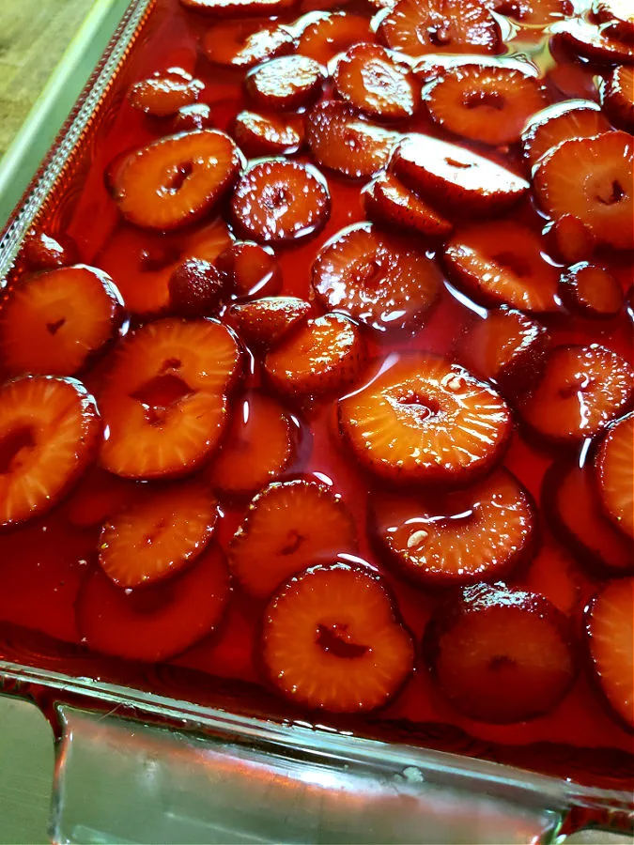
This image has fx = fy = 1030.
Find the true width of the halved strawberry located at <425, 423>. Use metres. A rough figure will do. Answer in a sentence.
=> I'd put it at 0.04 meters.
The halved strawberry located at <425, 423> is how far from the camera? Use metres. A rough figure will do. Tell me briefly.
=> Close to 0.21 meters.
